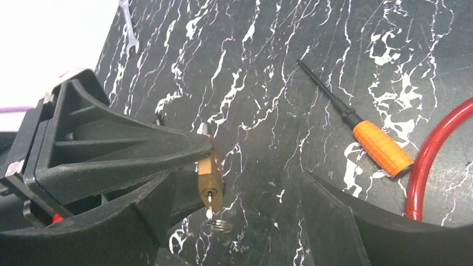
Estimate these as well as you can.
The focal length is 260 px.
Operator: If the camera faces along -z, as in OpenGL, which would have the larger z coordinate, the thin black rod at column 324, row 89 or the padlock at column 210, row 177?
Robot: the padlock
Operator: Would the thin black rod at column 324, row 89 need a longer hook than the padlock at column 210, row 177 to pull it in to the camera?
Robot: yes
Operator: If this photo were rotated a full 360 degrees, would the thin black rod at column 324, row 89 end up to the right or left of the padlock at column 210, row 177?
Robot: right
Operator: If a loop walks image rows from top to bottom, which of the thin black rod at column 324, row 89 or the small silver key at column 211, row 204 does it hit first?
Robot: the thin black rod
